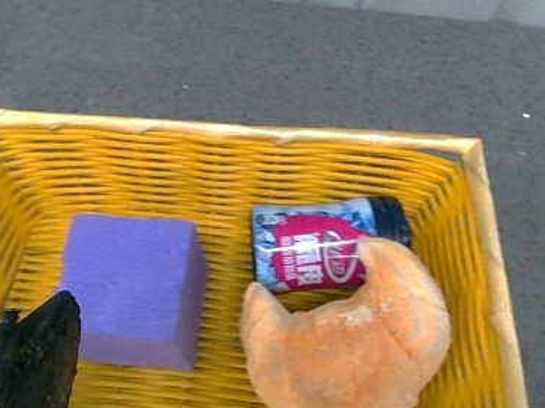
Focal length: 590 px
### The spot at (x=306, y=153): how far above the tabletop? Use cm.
about 5.4 cm

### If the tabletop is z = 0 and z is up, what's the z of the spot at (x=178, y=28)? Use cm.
about 0.0 cm

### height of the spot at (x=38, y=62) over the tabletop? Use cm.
about 0.0 cm

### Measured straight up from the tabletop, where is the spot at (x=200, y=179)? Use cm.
about 3.4 cm

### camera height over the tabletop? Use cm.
about 30.9 cm

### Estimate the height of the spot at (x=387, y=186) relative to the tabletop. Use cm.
about 3.8 cm

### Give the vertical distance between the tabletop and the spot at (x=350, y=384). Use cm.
about 5.7 cm

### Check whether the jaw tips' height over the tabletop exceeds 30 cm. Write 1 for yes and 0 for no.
0

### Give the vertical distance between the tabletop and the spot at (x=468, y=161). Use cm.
about 6.2 cm

